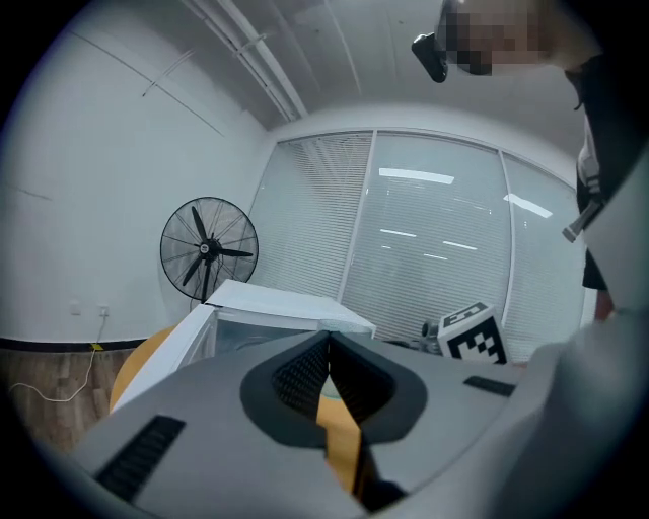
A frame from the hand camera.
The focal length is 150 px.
Prompt: Identify whichever of the spot at 416,196 and the microwave @ 274,304 lies farther from the camera.
[a] the microwave @ 274,304
[b] the spot at 416,196
Response: [b]

Prompt: Nearer to camera: the spot at 341,340, or the spot at 376,285?
[a] the spot at 376,285
[b] the spot at 341,340
Response: [b]

Prompt: Between the spot at 312,159 and the microwave @ 274,304, what's the distance?
[a] 63 centimeters
[b] 134 centimeters
Response: [b]

Prompt: Tell me the distance from the viewpoint to the spot at 312,159.
[a] 29 centimeters
[b] 124 centimeters
[c] 14 centimeters
[d] 60 centimeters
Response: [b]

Prompt: what depth is the spot at 282,125 at
[a] 91 centimeters
[b] 397 centimeters
[c] 243 centimeters
[d] 149 centimeters
Response: [d]

